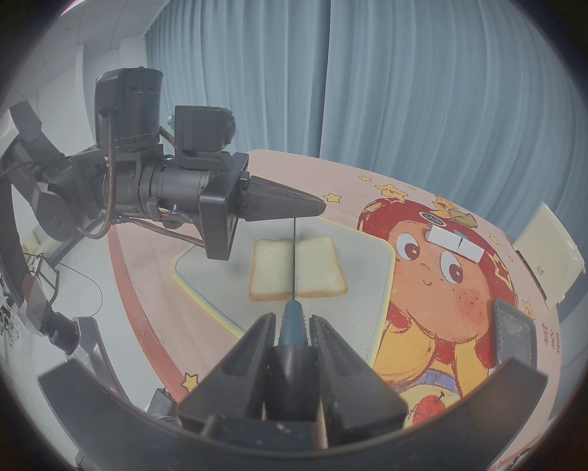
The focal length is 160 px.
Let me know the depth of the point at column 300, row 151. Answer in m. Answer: Somewhere near 1.010 m.
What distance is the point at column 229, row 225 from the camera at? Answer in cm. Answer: Roughly 9.7 cm from the viewpoint.
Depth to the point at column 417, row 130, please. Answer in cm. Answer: The camera is 57.5 cm from the point at column 417, row 130.
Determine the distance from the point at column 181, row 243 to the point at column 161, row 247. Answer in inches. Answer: I get 1.5 in.
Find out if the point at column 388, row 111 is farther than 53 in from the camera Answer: No.
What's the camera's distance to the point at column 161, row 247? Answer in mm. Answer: That's 208 mm.
